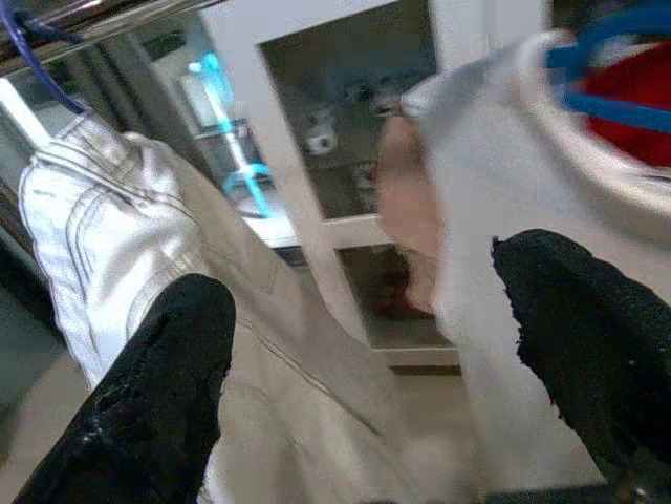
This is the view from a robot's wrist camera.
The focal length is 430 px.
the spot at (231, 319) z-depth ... 10.1 centimetres
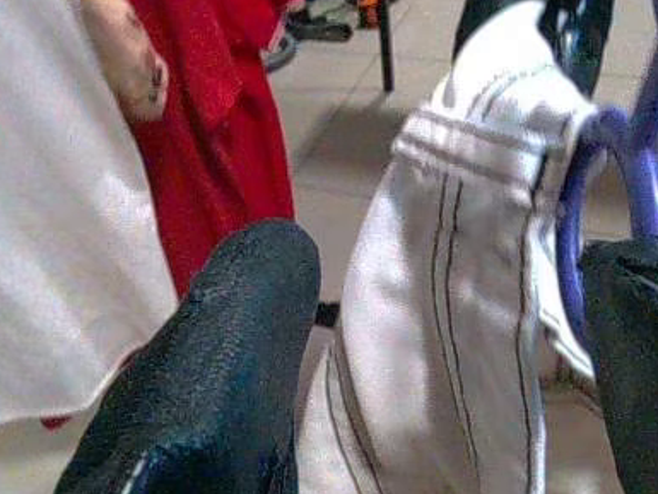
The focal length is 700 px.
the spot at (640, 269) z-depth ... 8.1 centimetres
